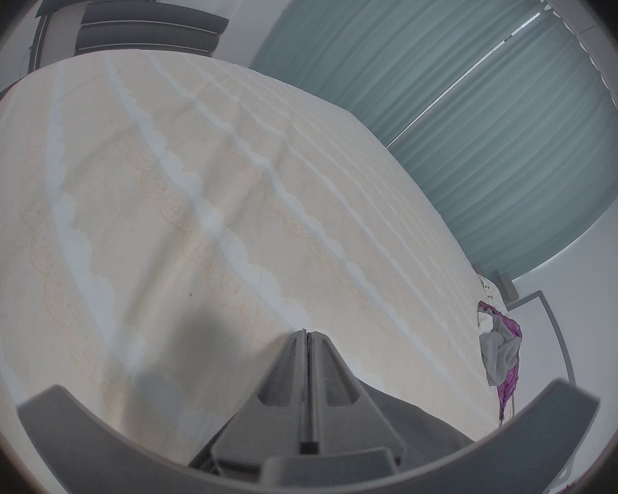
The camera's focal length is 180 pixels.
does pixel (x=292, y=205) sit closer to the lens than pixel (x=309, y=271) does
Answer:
Nope.
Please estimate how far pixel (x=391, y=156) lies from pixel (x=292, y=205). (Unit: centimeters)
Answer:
approx 103.9 cm
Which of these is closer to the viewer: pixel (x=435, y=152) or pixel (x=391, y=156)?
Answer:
Pixel (x=391, y=156), it seems.
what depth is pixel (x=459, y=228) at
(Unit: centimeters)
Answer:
I'd say 125.4 cm.
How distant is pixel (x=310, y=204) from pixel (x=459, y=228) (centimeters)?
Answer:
It's about 167.1 cm.
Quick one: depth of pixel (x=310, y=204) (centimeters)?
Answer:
Approximately 17.4 cm.
